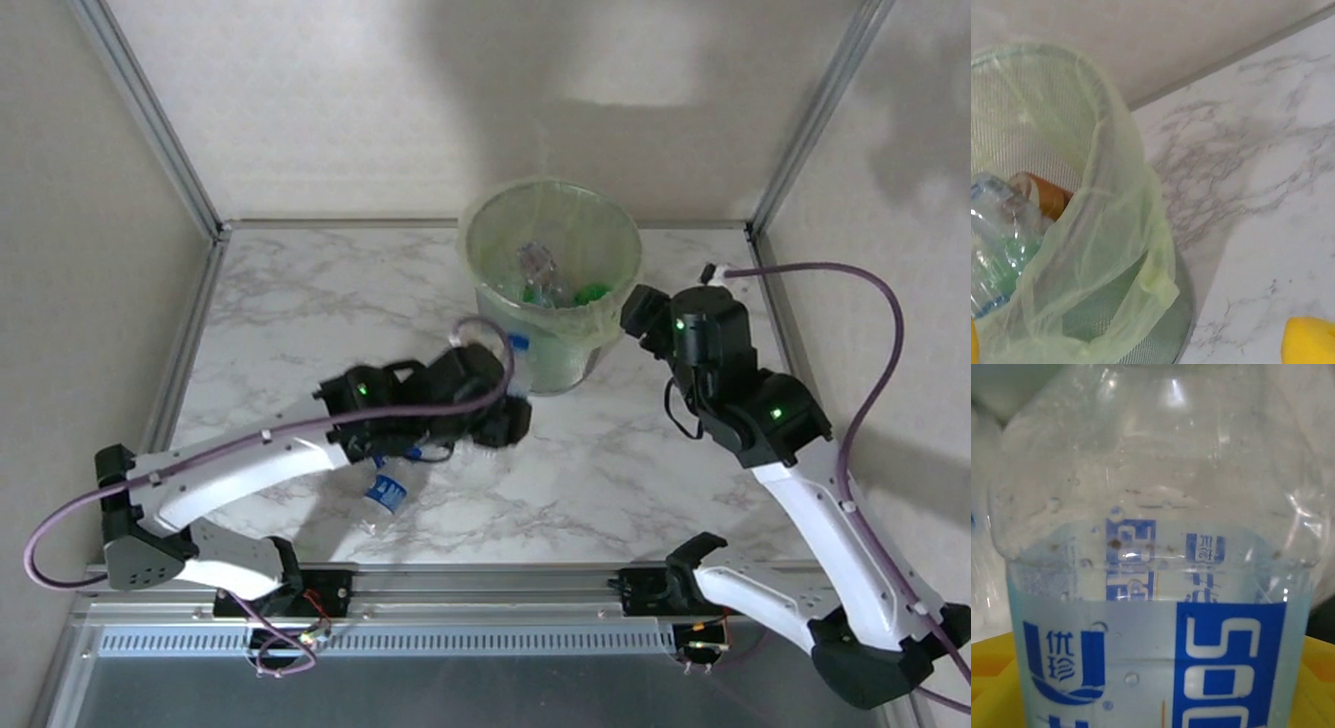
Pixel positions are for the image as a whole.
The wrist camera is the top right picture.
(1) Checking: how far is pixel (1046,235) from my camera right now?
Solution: roughly 183 millimetres
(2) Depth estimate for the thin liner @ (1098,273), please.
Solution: roughly 192 millimetres
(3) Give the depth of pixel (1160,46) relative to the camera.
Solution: roughly 605 millimetres
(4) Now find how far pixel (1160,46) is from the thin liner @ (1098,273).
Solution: roughly 488 millimetres
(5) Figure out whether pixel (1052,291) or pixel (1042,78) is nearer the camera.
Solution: pixel (1052,291)
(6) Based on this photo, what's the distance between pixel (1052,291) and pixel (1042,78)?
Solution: roughly 198 millimetres
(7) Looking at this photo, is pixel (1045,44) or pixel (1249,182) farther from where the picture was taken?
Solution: pixel (1249,182)
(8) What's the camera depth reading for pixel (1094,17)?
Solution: roughly 538 millimetres
